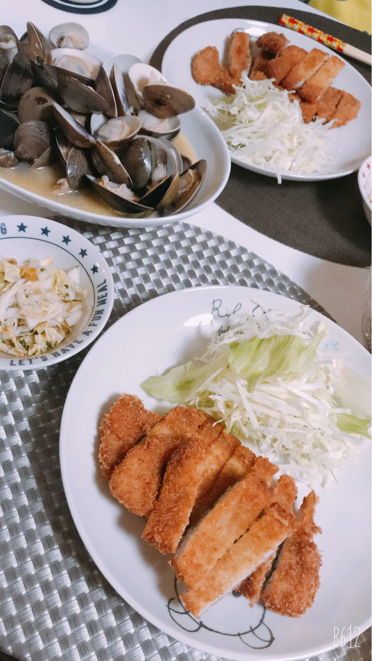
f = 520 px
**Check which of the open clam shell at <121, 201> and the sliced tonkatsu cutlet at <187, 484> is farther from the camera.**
The open clam shell.

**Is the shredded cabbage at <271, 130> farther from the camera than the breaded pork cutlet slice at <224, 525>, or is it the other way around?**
The shredded cabbage.

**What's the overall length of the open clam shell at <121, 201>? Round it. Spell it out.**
Six centimetres.

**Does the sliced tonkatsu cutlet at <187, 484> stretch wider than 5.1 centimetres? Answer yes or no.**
No.

